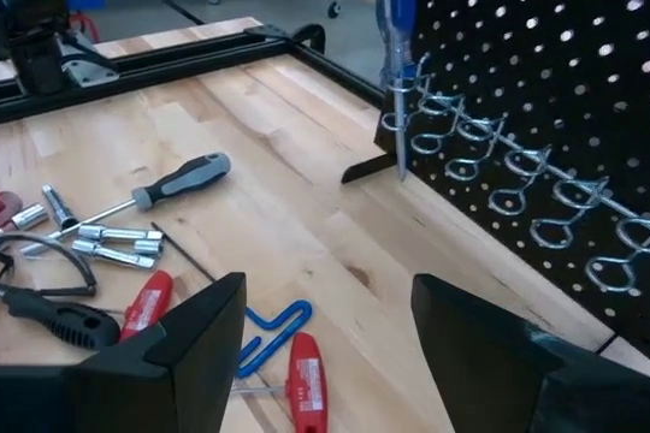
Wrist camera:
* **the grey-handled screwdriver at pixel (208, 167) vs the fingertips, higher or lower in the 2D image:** higher
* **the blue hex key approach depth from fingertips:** 16.8 cm
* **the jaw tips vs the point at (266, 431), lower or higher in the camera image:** higher
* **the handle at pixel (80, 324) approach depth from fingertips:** 12.8 cm
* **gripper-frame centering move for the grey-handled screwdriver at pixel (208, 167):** left: 9.8 cm, then down: 3.4 cm
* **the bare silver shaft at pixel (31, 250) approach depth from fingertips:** 20.5 cm
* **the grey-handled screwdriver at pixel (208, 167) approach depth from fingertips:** 29.0 cm
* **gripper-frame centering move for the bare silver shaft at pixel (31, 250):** left: 23.7 cm, then down: 8.7 cm
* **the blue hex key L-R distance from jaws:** left: 0.5 cm
